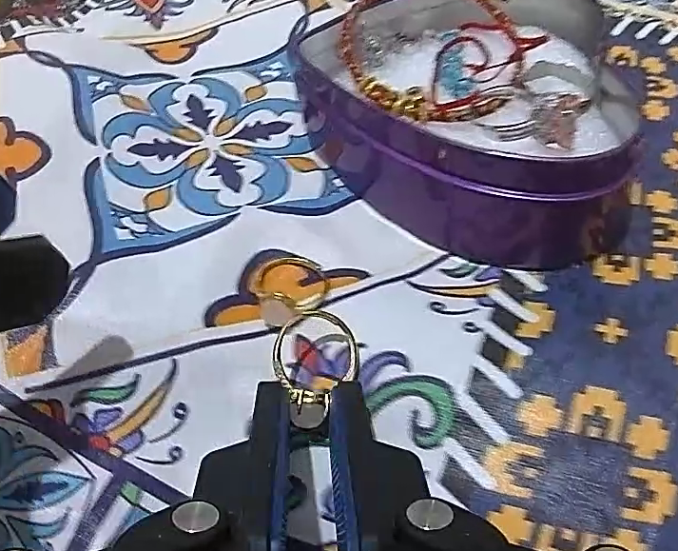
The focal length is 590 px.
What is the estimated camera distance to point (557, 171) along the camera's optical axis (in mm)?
120

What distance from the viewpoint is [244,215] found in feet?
0.521

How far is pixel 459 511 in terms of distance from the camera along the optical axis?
0.268ft

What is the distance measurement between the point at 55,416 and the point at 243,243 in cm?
6.6

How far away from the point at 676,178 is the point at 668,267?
37 mm

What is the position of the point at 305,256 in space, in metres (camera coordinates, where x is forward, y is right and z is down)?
(0.153, -0.009, -0.005)

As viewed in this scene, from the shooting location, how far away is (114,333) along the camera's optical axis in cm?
13.0

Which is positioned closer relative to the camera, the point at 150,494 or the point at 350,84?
the point at 150,494

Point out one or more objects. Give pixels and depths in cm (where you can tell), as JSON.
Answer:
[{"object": "purple heart-shaped tin", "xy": [470, 190], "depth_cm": 13.1}, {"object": "gold ring", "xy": [315, 352]}]

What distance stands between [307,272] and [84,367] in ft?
0.197

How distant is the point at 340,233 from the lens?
0.518 feet

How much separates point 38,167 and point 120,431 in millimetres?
83

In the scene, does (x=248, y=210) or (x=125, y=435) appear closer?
(x=125, y=435)

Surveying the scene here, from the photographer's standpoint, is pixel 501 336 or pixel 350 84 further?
pixel 350 84

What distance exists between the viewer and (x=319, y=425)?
0.394 feet

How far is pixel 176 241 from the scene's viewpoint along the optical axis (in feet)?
0.492

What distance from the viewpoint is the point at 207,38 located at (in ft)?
0.718

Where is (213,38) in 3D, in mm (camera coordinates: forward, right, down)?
(219, -49, -95)
